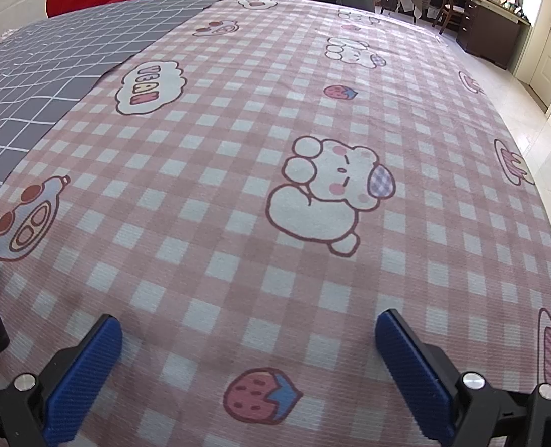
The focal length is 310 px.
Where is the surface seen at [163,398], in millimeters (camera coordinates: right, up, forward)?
(-38, -63, 92)

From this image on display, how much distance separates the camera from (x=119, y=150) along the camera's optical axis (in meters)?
0.169

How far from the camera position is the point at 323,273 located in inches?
5.15

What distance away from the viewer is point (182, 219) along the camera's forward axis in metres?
0.142

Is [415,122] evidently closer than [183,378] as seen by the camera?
No

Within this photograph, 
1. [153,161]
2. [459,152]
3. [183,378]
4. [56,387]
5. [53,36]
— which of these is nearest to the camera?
[56,387]

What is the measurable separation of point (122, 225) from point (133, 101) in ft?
0.398

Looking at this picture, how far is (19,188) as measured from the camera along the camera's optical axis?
0.482ft

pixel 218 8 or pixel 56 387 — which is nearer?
pixel 56 387

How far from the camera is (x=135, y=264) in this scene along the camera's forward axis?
12.6 cm

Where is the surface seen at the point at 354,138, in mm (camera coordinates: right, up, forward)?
(51, 55, 190)

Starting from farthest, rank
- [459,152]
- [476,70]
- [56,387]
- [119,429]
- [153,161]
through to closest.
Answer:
[476,70] → [459,152] → [153,161] → [119,429] → [56,387]

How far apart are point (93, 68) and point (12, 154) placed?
135mm

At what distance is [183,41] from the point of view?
0.283 metres

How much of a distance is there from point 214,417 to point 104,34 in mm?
454

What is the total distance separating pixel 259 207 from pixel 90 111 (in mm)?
163

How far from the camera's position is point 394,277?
0.131m

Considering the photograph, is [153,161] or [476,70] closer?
[153,161]

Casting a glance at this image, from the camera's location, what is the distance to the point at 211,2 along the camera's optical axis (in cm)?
39.8

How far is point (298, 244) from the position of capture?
139 millimetres

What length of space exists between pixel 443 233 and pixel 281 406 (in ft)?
0.386

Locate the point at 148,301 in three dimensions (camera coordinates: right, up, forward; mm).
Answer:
(-51, -32, 116)

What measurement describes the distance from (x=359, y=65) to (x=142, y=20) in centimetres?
31.6
